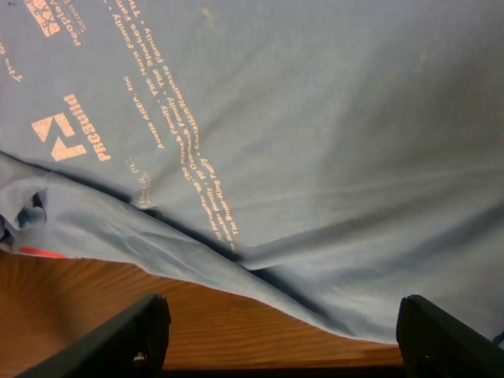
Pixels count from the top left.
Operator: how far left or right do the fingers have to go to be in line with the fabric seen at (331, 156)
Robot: right 3.0 cm
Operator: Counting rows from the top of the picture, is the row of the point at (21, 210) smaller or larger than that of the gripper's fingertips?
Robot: smaller
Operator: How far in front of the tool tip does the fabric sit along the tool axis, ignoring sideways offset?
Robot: about 13.3 cm
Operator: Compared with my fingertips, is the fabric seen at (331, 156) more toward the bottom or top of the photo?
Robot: top
